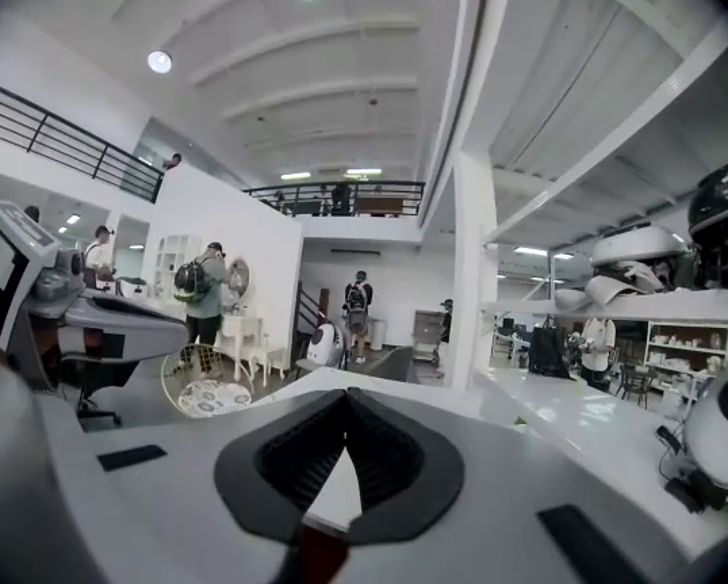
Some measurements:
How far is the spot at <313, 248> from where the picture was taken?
roughly 504 cm
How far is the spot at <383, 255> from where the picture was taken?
roughly 489 cm
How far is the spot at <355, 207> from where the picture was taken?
roughly 420 cm
